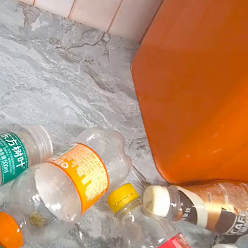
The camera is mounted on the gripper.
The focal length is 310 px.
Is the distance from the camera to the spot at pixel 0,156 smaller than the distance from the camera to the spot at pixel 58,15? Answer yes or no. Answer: yes
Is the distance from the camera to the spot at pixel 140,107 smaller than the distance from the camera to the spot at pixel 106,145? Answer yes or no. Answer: no
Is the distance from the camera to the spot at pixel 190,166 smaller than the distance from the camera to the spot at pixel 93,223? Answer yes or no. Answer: no
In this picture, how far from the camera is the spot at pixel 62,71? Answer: 42.9 centimetres
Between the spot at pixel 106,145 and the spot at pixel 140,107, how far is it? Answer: 17.1 centimetres
